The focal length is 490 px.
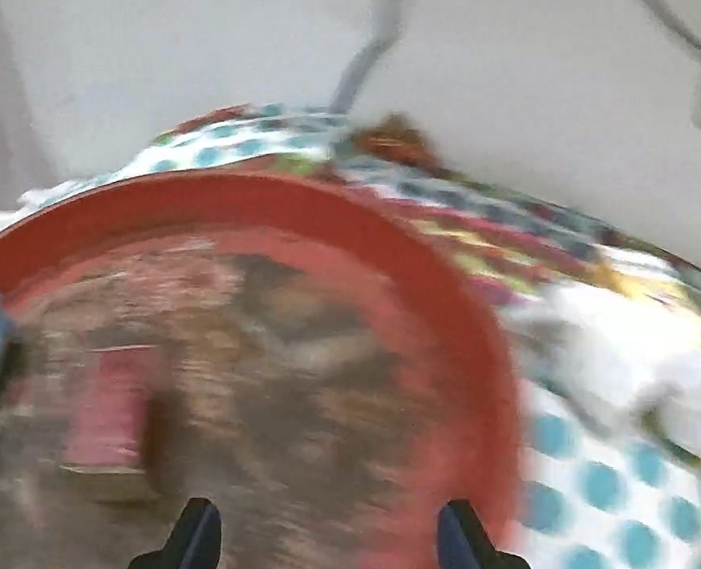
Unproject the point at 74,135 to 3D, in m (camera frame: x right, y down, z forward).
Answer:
(-0.412, -0.250, 0.653)

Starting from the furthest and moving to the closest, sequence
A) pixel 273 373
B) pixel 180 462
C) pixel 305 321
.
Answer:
pixel 305 321, pixel 273 373, pixel 180 462

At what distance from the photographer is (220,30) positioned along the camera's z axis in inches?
17.61

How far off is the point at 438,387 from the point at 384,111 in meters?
0.282

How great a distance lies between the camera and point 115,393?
0.181 m

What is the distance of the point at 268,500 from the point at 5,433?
0.460ft

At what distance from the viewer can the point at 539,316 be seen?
240mm

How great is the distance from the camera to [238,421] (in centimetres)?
21.0

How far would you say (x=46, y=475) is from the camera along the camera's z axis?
0.585 feet

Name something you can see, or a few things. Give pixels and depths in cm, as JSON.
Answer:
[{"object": "red tray", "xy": [481, 352], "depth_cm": 21.7}, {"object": "red box", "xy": [111, 424], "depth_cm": 17.0}]

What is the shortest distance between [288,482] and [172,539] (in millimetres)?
108

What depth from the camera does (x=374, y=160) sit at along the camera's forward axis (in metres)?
0.415

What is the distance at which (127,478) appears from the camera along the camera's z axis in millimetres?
160

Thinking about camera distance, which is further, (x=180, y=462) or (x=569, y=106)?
(x=569, y=106)

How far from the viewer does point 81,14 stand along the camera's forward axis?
50.9 cm

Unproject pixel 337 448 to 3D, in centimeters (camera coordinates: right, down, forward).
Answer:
(-0.5, 7.0, 20.3)

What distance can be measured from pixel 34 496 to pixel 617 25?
0.450 m

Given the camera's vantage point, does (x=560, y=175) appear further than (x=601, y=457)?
Yes
